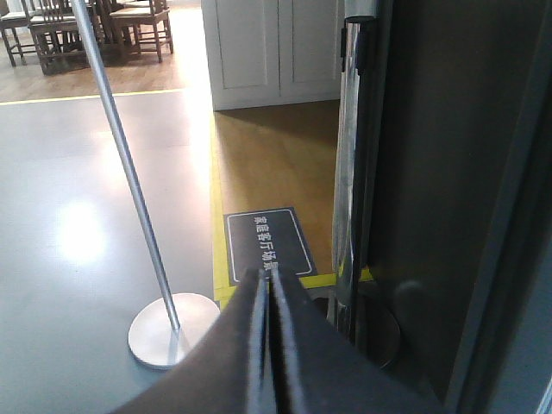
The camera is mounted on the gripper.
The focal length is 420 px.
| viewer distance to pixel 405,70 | 1.00 m |
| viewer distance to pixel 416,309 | 1.17 m |
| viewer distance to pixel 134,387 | 1.11 m |
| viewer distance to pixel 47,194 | 2.05 m |
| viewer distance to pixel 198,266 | 1.56 m |
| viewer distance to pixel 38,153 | 2.50 m |
